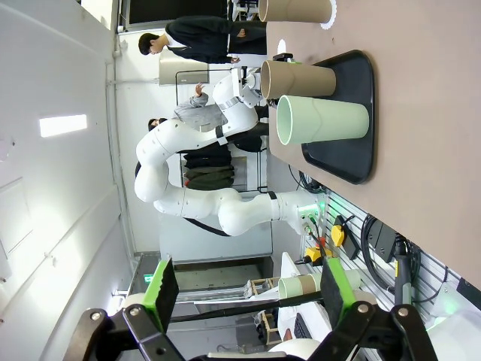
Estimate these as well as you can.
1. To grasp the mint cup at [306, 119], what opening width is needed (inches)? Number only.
2.9
